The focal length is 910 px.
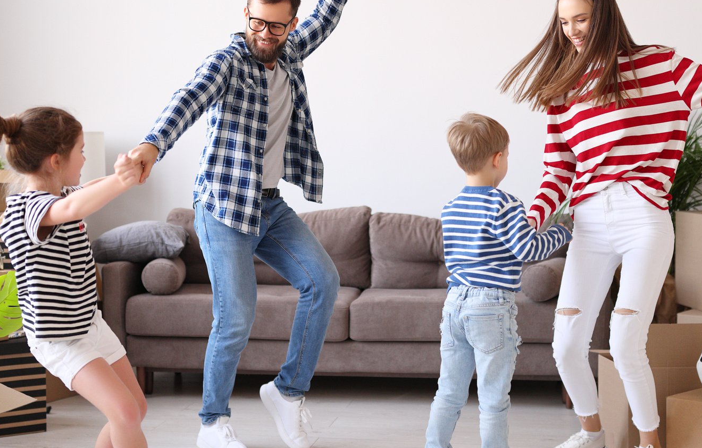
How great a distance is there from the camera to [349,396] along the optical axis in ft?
12.5

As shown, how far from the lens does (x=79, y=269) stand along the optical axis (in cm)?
212

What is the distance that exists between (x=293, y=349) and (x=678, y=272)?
170 cm

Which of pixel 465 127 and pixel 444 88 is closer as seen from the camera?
pixel 465 127

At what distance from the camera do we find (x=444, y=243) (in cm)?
233

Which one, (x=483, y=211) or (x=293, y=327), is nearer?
(x=483, y=211)

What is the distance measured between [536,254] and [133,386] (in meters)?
1.04

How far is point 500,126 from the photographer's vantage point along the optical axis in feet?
7.43

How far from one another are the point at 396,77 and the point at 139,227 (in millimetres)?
1485

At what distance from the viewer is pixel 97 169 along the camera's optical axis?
4.29m

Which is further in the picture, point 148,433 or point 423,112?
point 423,112

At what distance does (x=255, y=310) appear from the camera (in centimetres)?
312

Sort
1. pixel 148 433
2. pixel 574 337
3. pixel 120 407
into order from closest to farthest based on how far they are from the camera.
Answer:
pixel 120 407, pixel 574 337, pixel 148 433

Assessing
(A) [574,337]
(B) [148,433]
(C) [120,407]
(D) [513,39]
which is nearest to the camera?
(C) [120,407]

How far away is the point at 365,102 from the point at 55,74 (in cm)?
167

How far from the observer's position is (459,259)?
91.0 inches

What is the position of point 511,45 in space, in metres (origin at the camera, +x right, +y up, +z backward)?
(0.79, 0.87, -4.45)

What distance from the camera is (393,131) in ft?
14.9

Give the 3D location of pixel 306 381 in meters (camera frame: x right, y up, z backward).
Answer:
(-0.15, -0.52, -2.99)

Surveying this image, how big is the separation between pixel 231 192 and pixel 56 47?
2.52 meters

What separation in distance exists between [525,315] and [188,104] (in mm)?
1751

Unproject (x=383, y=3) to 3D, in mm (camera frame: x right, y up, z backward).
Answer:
(163, 1103, -4510)

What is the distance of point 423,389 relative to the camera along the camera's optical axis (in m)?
3.95
